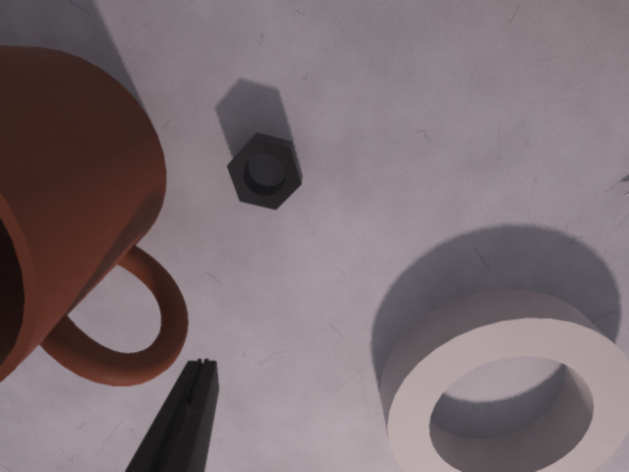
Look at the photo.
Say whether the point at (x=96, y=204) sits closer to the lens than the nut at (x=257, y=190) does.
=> yes
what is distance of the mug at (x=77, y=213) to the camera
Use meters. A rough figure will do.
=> 0.11 metres
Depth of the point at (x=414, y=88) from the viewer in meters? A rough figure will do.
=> 0.16 metres
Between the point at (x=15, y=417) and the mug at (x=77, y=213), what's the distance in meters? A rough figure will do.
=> 0.19 metres
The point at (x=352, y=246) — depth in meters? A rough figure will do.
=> 0.19 metres
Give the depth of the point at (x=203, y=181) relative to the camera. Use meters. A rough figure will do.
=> 0.18 metres
